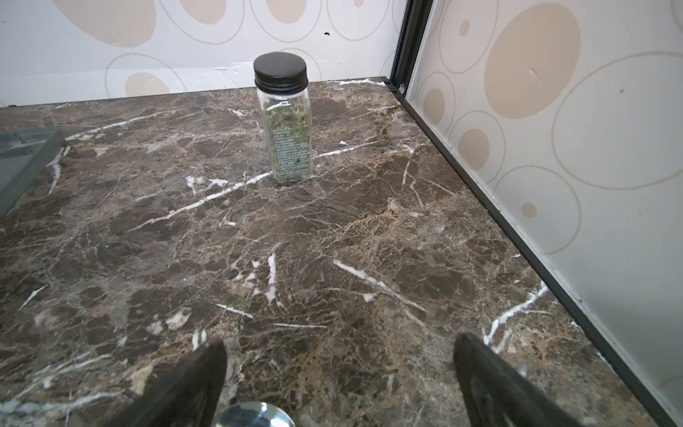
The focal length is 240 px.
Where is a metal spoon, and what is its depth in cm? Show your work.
Pixel: (247, 414)
Edge pixels: (221, 414), (287, 414)
Span in pixels = 287 - 221 = 66 px
Physical span ≈ 3.8 cm
Depth = focal length * physical span / span in pixels = 240 * 3.8 / 66 = 13.8 cm
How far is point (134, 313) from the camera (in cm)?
17.6
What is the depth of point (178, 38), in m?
0.340
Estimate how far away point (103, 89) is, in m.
0.350
